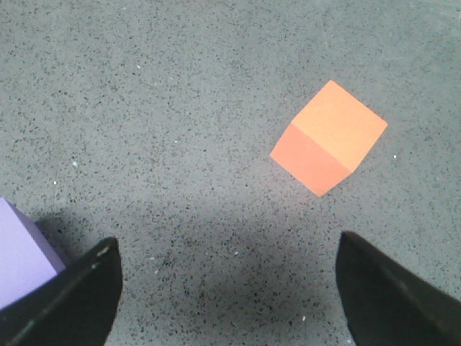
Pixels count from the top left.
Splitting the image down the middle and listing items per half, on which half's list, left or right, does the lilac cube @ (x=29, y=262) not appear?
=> Right.
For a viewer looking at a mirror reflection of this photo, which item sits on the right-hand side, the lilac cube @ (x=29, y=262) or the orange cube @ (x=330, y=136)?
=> The lilac cube.
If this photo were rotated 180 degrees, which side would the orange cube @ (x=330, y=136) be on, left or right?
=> Left.
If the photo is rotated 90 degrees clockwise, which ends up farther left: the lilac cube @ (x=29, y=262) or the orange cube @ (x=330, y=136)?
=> The lilac cube.
